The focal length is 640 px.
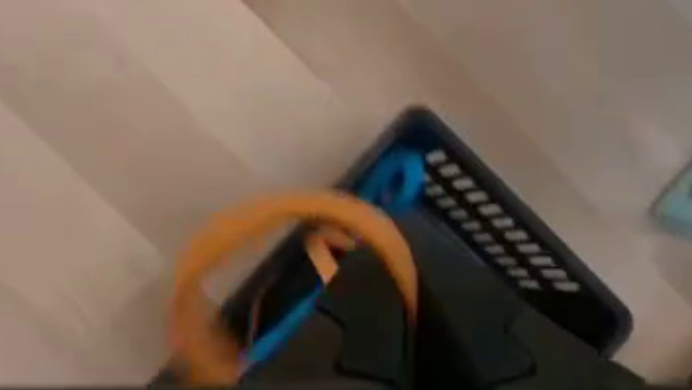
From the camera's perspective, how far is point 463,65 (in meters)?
0.27

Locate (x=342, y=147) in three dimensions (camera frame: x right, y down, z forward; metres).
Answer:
(-0.002, -0.019, 0.259)

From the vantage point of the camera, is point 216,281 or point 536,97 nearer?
point 216,281

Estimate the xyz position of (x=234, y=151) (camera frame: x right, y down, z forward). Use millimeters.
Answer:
(-44, -17, 251)

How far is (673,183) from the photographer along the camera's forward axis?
286 millimetres

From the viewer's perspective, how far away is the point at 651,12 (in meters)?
0.28

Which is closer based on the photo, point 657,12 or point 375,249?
point 375,249

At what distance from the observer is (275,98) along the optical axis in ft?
0.83

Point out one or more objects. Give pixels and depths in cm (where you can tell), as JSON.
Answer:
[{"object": "blue strip", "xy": [291, 314]}, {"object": "dark slotted basket", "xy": [504, 238], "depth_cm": 24.0}]

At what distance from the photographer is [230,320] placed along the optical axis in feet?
0.80

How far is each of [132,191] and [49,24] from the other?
0.07m

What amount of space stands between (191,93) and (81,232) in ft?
0.22

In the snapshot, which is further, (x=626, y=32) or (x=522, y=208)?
(x=626, y=32)

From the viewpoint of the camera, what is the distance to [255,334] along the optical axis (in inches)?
9.31

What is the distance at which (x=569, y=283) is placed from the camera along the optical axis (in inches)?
9.20

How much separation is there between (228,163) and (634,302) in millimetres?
186

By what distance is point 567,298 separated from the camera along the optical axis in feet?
0.78

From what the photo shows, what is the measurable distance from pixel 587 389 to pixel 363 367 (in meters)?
0.02
